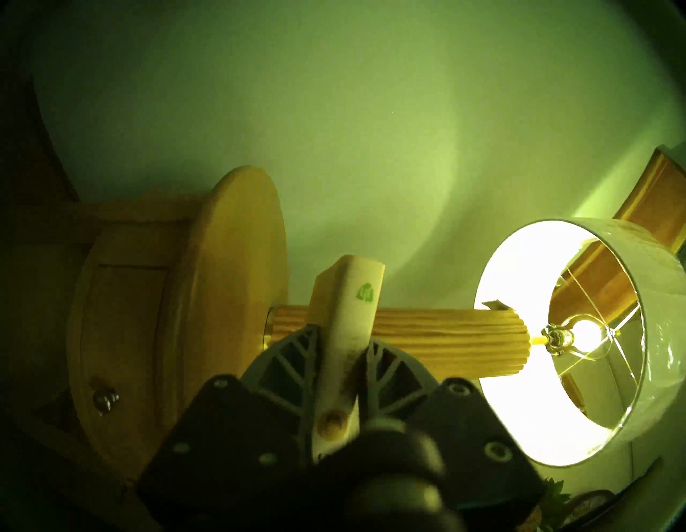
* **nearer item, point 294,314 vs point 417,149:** point 294,314
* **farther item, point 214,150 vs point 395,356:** point 214,150
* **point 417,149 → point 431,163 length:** 1.9 inches
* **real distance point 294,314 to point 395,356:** 12.6 inches
